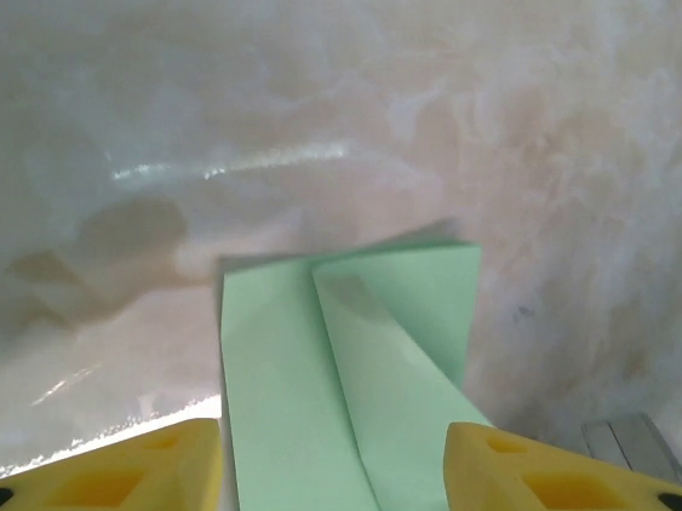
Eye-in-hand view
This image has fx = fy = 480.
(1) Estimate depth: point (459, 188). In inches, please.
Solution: about 6.8 inches
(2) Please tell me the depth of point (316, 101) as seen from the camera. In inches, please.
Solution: about 5.3 inches
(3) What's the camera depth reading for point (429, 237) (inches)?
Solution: about 6.6 inches
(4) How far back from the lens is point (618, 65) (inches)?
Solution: about 8.2 inches
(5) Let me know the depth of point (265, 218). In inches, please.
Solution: about 5.3 inches
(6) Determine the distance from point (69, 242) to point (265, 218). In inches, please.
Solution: about 1.9 inches
